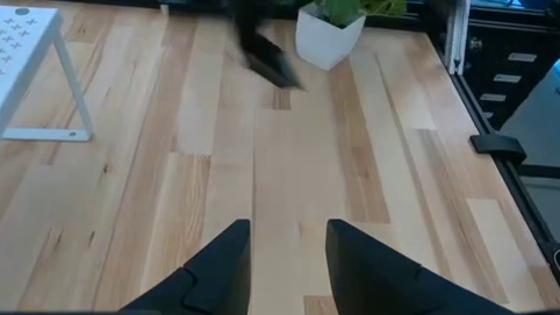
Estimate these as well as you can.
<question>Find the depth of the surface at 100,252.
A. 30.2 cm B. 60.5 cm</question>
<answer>A. 30.2 cm</answer>
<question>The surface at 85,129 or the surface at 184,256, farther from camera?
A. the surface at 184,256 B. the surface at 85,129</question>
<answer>B. the surface at 85,129</answer>
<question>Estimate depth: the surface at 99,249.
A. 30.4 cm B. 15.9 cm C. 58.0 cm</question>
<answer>A. 30.4 cm</answer>
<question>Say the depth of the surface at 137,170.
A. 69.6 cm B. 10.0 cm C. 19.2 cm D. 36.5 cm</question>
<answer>D. 36.5 cm</answer>
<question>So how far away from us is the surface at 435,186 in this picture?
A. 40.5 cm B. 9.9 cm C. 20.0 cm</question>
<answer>A. 40.5 cm</answer>
